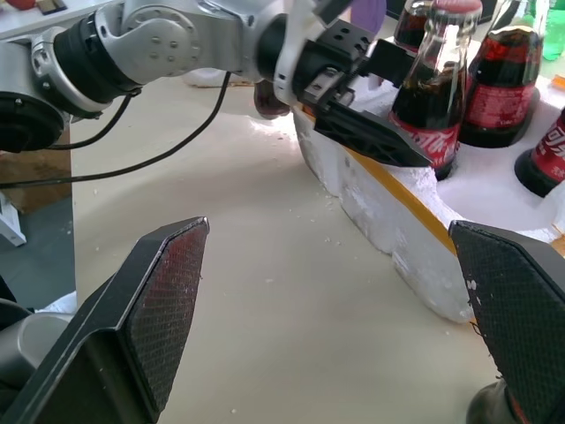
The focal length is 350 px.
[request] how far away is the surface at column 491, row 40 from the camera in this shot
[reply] approximately 0.246 metres
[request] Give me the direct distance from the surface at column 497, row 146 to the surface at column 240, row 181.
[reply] approximately 0.253 metres
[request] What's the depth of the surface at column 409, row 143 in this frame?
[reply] approximately 0.219 metres
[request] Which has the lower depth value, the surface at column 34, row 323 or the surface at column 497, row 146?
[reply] the surface at column 497, row 146
